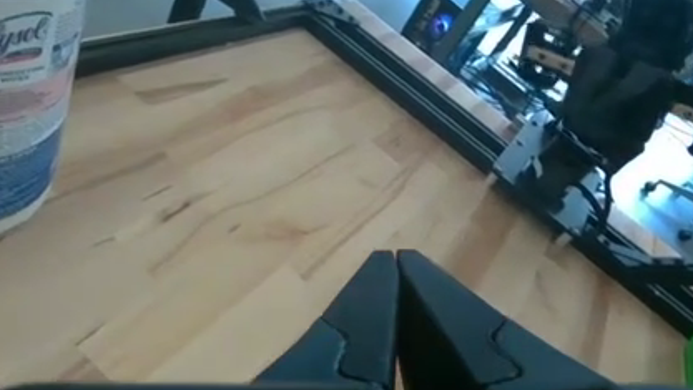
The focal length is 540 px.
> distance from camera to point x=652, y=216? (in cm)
Around 298.4 centimetres
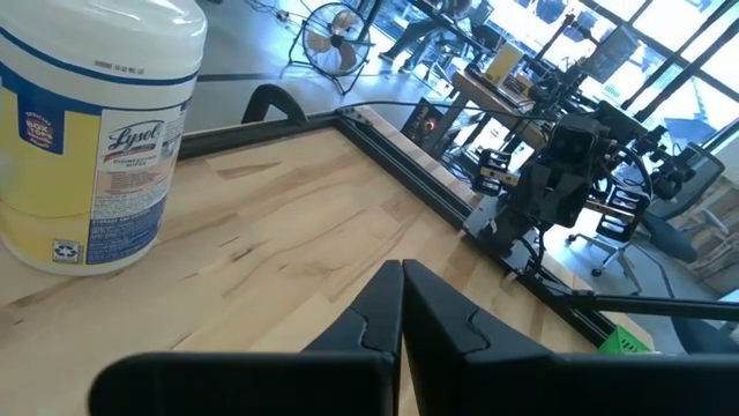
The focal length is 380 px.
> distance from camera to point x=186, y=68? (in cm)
Around 22.9 centimetres
